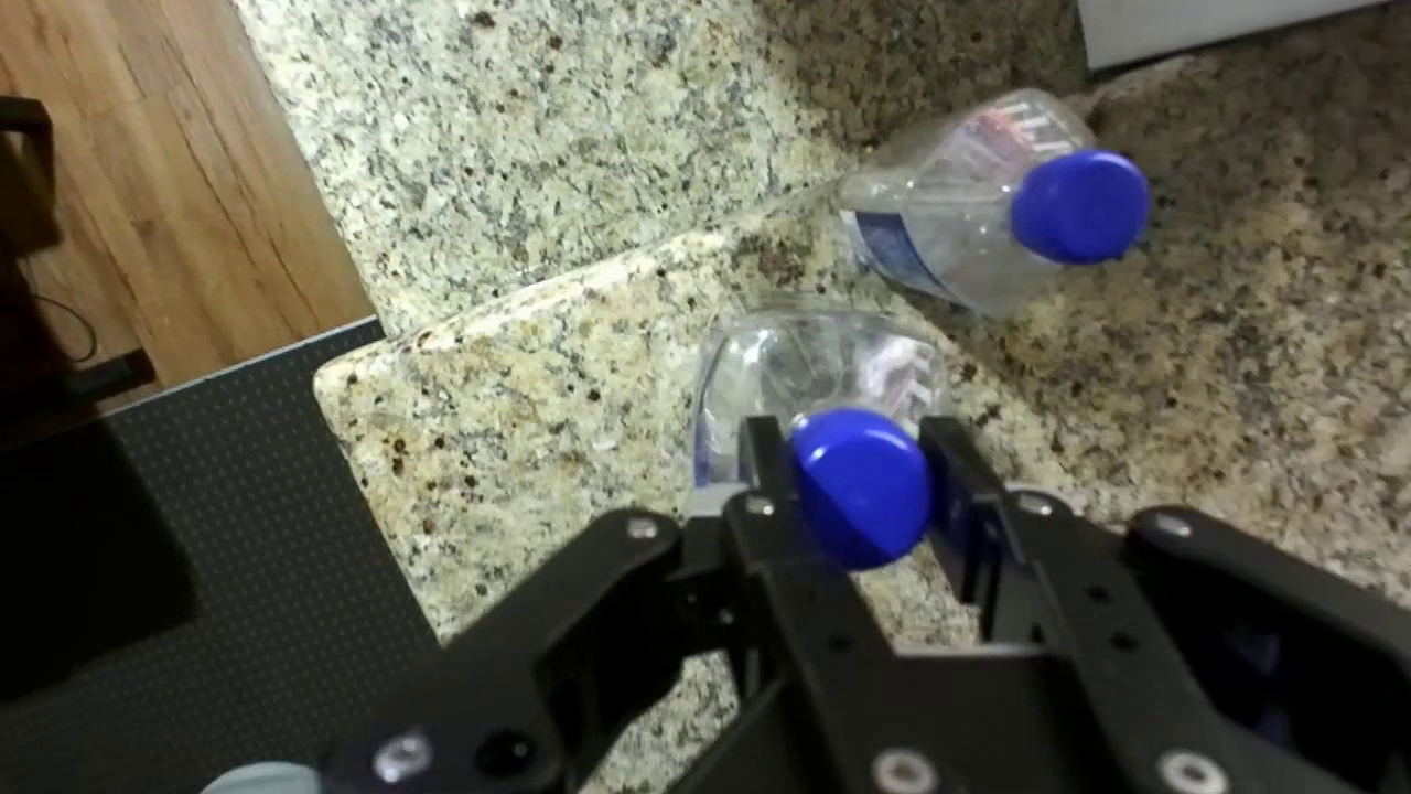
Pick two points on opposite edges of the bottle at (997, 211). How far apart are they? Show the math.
Actual size ≈ 6.2 cm
Edges: (950, 118), (1039, 292)
Apparent size = √((1039 − 950)² + (292 − 118)²) = 195 px
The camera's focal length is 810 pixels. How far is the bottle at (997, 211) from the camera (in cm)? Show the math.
Depth = focal length × actual size / apparent size = 810 × 6.2 / 195 = 25.8 cm
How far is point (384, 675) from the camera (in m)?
1.409
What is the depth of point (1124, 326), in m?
0.400
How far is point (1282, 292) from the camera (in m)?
0.400
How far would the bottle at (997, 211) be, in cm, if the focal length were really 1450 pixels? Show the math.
Depth = focal length × actual size / apparent size = 1450 × 6.2 / 195 = 46.1 cm
